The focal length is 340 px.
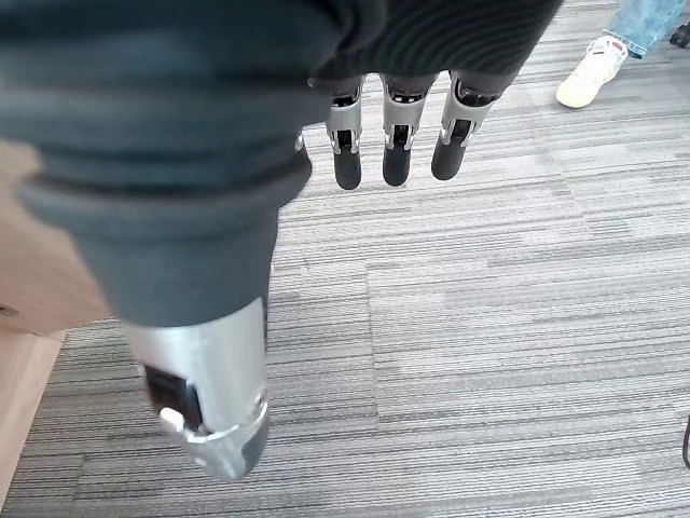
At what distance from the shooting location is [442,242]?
65.8cm

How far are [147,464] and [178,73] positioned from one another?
630 mm

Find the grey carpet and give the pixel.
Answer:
(485, 325)

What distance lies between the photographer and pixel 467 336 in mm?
569

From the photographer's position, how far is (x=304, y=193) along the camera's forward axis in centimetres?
74.1

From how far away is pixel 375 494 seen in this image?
0.478 meters

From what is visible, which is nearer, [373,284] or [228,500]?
[228,500]

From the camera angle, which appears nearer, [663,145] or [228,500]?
[228,500]

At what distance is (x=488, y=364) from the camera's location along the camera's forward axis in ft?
1.790

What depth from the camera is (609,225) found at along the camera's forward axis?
2.112ft

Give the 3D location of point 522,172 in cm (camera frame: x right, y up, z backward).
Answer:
(40.7, 21.7, -71.9)

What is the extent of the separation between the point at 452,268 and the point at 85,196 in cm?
64.1

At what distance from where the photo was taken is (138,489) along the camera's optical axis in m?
0.507

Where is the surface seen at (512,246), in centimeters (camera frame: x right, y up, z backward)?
(34.5, 5.4, -64.1)

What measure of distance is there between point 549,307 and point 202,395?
2.152 ft

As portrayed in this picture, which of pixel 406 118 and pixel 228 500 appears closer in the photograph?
pixel 406 118

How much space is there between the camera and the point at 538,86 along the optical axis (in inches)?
32.84

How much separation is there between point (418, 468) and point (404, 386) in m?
0.113
